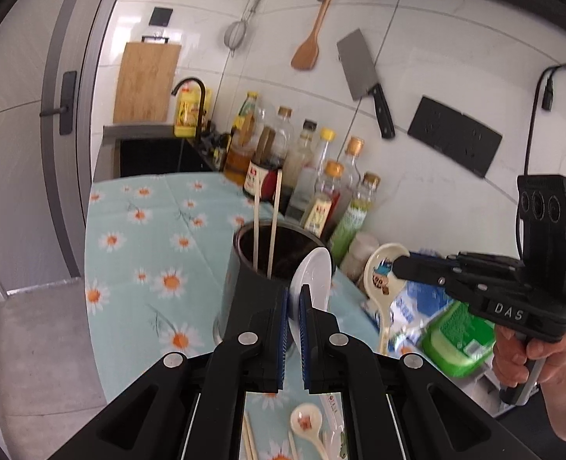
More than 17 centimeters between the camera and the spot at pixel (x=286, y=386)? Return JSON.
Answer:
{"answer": true}
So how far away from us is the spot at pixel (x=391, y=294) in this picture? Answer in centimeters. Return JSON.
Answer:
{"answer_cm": 16.8}
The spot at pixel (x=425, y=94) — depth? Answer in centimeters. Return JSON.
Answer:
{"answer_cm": 34.6}
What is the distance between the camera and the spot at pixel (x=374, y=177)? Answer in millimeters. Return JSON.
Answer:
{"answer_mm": 428}
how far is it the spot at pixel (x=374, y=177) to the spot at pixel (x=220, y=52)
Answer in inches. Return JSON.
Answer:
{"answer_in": 37.9}
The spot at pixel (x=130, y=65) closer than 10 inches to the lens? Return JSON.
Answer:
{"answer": false}
